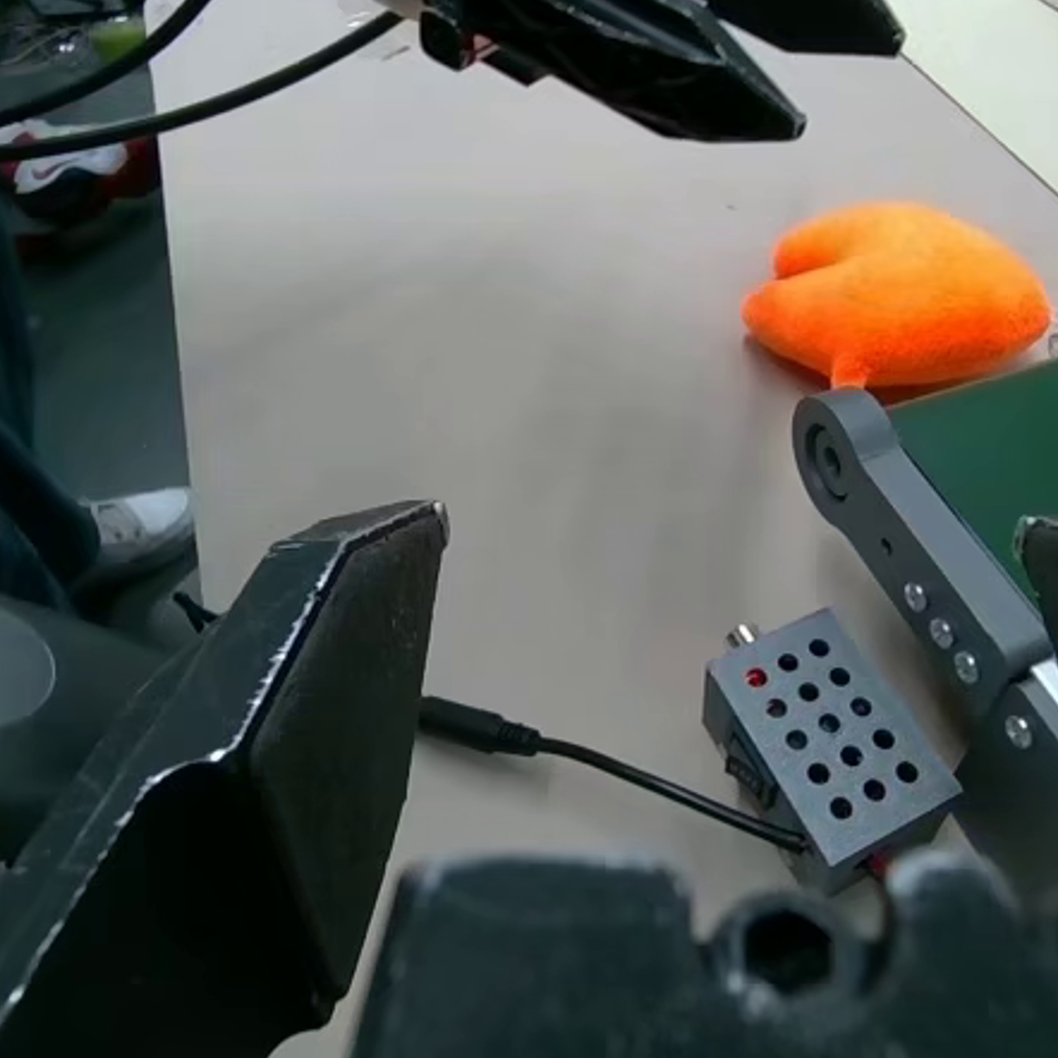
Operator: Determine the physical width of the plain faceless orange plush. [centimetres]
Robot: 10.3 centimeters
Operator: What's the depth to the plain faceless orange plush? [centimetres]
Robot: 32.0 centimeters
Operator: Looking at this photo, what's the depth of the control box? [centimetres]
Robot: 22.5 centimeters
